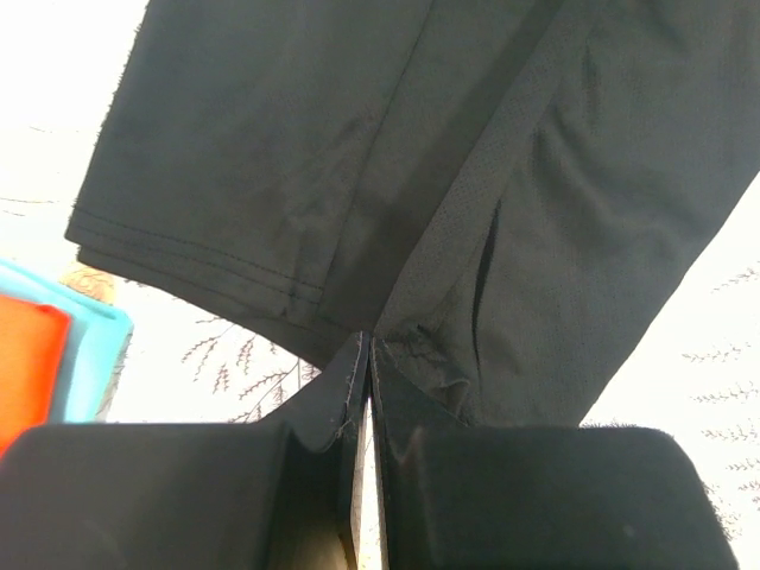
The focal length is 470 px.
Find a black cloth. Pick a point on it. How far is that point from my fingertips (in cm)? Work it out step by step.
Where the fingertips would meet: pixel (366, 345), depth ≈ 14.9 cm
Black cloth: pixel (481, 183), depth ≈ 18.3 cm
Forward = object depth - fingertip depth = 18.3 - 14.9 = 3.4 cm
Right of the fingertips ≈ 4.5 cm
Down from the fingertips ≈ -6.0 cm
Total distance = √(forward² + right² + down²) = √(3.4² + 4.5² + (-6.0)²) = 8.2 cm
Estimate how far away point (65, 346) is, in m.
0.178
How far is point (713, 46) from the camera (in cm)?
17.3
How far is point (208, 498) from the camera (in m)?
0.030
